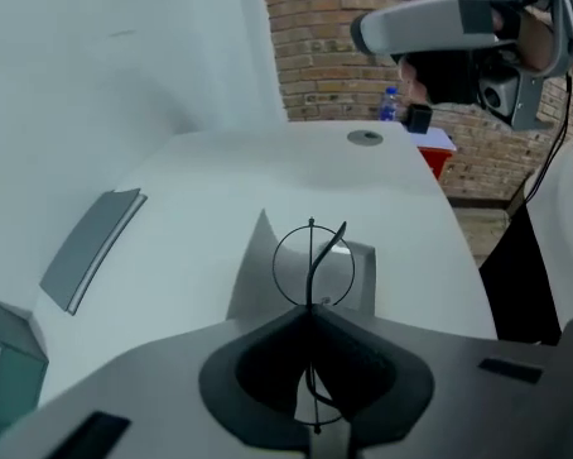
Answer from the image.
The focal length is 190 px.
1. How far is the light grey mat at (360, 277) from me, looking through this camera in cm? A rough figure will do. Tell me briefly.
About 17 cm.
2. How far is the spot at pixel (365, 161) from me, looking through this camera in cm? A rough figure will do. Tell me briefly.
About 29 cm.
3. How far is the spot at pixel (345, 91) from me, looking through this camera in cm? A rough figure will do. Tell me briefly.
About 80 cm.
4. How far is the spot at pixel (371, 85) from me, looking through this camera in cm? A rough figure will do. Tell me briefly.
About 73 cm.
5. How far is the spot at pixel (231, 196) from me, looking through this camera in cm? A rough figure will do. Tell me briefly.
About 28 cm.
